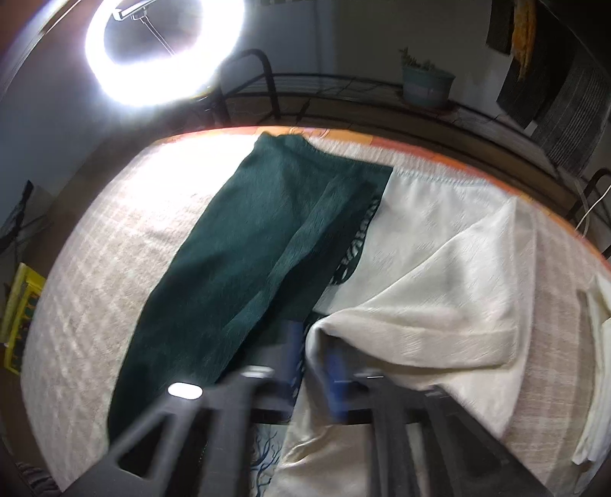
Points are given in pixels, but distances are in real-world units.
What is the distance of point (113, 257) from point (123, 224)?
4.9cm

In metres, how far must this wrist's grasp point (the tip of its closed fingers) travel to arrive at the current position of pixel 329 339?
0.03

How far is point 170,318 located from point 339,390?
127mm

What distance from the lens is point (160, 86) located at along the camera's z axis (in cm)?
22.8

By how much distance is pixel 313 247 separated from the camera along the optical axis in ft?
0.50

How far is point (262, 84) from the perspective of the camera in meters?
0.68

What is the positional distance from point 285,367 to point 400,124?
0.90 metres

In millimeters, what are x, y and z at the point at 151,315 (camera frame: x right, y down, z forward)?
(-114, 37, 142)

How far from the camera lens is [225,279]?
152mm

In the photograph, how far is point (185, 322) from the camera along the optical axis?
13.9 cm

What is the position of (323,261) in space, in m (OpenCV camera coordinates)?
(0.010, -0.002, 0.150)

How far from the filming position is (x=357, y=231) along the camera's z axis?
0.535 feet

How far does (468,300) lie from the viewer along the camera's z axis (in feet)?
0.40

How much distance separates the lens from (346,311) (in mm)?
118

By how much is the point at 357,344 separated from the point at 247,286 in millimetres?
79

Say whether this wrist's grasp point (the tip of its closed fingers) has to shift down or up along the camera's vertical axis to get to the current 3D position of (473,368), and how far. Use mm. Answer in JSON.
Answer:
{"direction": "down", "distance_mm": 22}

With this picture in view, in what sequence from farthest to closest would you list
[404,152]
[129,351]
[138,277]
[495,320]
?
[404,152] → [138,277] → [129,351] → [495,320]

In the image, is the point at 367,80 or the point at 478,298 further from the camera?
the point at 367,80

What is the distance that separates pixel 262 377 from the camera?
7.4 cm

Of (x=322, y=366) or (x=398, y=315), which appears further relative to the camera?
(x=398, y=315)

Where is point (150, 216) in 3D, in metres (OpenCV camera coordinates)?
(-0.170, -0.052, 0.211)

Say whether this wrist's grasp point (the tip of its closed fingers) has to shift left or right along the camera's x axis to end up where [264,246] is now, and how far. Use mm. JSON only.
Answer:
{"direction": "left", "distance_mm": 32}

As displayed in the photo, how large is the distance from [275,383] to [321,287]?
78 millimetres

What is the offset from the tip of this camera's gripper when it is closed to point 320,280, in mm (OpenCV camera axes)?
(7, -27, 16)

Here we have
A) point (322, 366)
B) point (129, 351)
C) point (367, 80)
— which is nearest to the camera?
point (322, 366)

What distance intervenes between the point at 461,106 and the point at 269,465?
0.85 metres

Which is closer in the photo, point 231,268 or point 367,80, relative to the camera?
point 231,268
